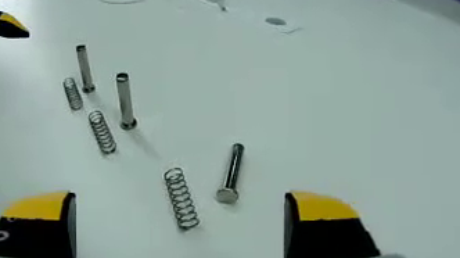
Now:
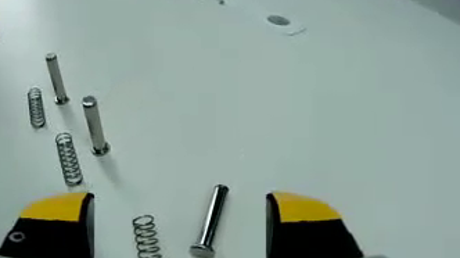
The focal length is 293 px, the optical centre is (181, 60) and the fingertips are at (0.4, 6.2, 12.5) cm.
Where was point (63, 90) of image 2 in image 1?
[90, 80]
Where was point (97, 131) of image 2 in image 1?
[127, 106]
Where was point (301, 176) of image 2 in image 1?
[308, 157]
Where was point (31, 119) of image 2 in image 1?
[69, 103]
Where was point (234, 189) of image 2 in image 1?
[248, 150]
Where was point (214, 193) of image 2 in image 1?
[233, 150]
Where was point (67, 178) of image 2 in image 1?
[102, 147]
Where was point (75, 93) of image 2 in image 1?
[100, 82]
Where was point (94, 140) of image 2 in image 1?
[124, 116]
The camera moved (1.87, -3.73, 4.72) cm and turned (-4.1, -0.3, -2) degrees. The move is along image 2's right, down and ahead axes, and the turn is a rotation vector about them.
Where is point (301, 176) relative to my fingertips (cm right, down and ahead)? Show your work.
Same point in image 1: (308, 157)
Lens distortion: too large to triangulate
Estimated depth: about 22.1 cm
Right of the camera: about 10.3 cm
Down from the camera: about 9.9 cm
Offset = (right, down, depth) - fingertips = (10.3, 9.9, 22.1) - (0.4, 6.2, 12.5) = (9.9, 3.7, 9.6) cm
Between the fingers? no
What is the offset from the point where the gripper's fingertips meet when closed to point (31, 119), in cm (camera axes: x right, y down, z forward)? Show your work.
Same point in image 1: (69, 103)
Lens distortion: too large to triangulate
Estimated depth: about 27.0 cm
Right of the camera: about -15.5 cm
Down from the camera: about 6.1 cm
Offset = (right, down, depth) - fingertips = (-15.5, 6.1, 27.0) - (0.4, 6.2, 12.5) = (-15.9, -0.1, 14.5) cm
Between the fingers? no
